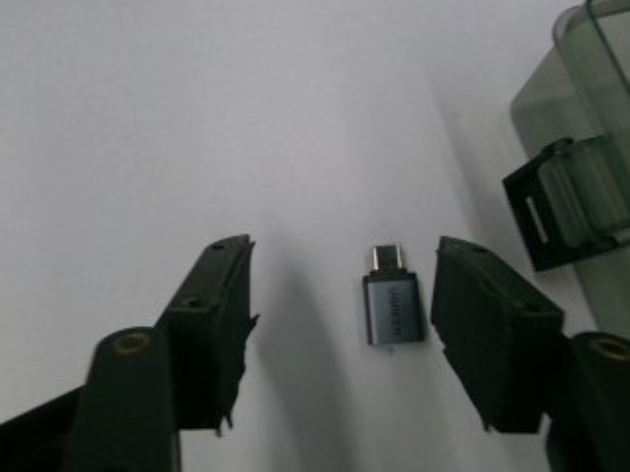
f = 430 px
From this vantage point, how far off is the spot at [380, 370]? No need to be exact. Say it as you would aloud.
Eleven centimetres.
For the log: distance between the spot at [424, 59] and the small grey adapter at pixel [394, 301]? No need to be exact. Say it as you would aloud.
Eight centimetres.
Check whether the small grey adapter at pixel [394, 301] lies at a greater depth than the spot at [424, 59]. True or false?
False.
